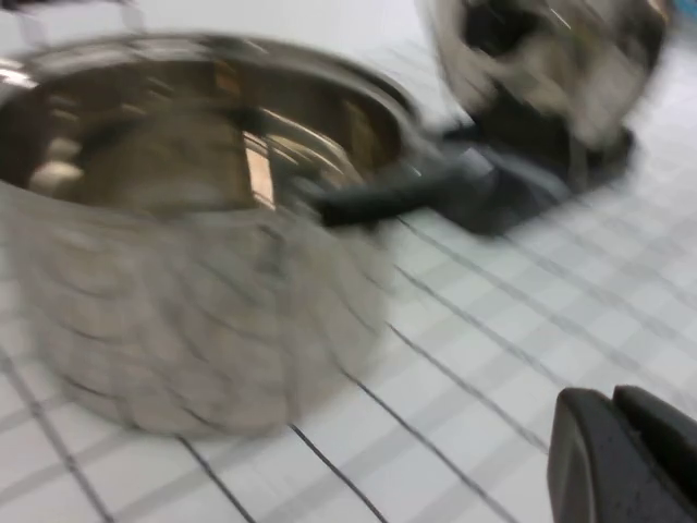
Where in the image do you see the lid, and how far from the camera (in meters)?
[546, 53], 0.491 meters

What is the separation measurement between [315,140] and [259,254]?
16.8 cm

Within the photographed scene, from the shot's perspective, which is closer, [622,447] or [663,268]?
[622,447]

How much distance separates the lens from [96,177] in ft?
1.352

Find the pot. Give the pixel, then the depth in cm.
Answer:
(186,217), 25.1 cm

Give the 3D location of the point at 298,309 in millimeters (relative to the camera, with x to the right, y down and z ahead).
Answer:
(-21, 18, 301)

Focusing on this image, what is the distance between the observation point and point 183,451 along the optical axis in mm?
330

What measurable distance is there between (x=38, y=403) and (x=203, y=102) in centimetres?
21.2

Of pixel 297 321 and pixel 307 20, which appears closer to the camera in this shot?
pixel 297 321

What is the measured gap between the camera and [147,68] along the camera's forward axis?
1.353 feet

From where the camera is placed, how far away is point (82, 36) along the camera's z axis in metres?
0.576

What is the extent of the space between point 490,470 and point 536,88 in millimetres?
306

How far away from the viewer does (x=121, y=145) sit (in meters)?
0.424

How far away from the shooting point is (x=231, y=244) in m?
0.260

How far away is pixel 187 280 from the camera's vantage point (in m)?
0.270

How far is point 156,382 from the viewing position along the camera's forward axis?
310mm

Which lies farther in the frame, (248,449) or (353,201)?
(248,449)

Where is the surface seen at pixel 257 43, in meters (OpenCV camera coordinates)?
(-0.055, -0.144, 0.418)

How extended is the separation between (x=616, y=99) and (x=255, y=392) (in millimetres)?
362
